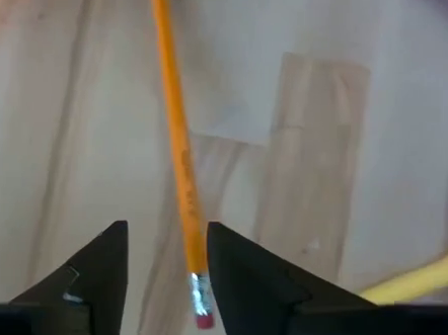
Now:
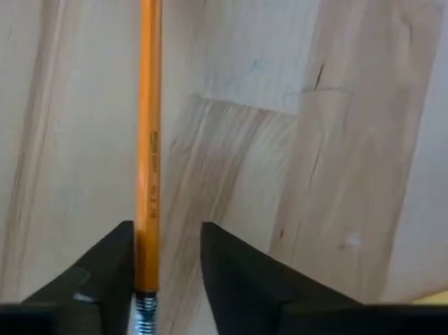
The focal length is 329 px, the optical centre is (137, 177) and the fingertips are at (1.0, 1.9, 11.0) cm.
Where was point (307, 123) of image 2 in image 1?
[276, 153]
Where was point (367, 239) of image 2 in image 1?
[324, 245]
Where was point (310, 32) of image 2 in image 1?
[275, 85]
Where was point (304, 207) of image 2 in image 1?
[275, 220]
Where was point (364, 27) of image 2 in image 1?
[314, 82]
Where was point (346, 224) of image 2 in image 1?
[307, 233]
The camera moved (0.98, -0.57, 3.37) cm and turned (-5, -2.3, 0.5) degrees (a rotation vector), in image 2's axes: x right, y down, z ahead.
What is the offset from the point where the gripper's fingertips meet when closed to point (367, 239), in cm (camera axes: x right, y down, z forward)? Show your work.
In image 1: (324, 245)
Lens distortion: small
Without the rotation = (324, 245) rotated by (5, 2.3, -0.5) degrees = (340, 215)
Shift in x = 340 - 367 = -27 px
Pixels from centre = 340 - 137 = 203 px
Depth = (focal length * move right - pixels from centre * move ahead) / shift = (329 * 0.98 - 203 * 3.37) / (-27) = (322.42 - 684.11) / (-27) = -361.69 / (-27) = 13.4 cm
Right of the camera = (x - centre x) * depth / focal length = (367 - 137) * 13.4 / 329 = 9.4 cm
Down from the camera = (y - centre y) * depth / focal length = (239 - 177) * 13.4 / 329 = 2.5 cm
From the fingertips = (right, down, depth) - fingertips = (9.4, 2.5, 13.4) - (1.0, 1.9, 11.0) = (8.4, 0.6, 2.4) cm
Between the fingers? no
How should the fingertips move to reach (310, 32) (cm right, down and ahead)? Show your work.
In image 1: (275, 85)
Lens distortion: small
Without the rotation = (275, 85) rotated by (5, 2.3, -0.5) degrees = (294, 50)
Shift in y = 50 - 32 = 18 px
Pixels from centre = 50 - 177 = -127 px
Depth = (focal length * move down - pixels from centre * move ahead) / shift = (329 * (-0.57) - (-127) * 3.37) / 18 = (-187.53 - (-427.99)) / 18 = 240.46 / 18 = 13.4 cm
Right of the camera = (x - centre x) * depth / focal length = (310 - 137) * 13.4 / 329 = 7.0 cm
Down from the camera = (y - centre y) * depth / focal length = (32 - 177) * 13.4 / 329 = -5.9 cm
From the fingertips = (right, down, depth) - fingertips = (7.0, -5.9, 13.4) - (1.0, 1.9, 11.0) = (6.0, -7.8, 2.4) cm
Between the fingers? no
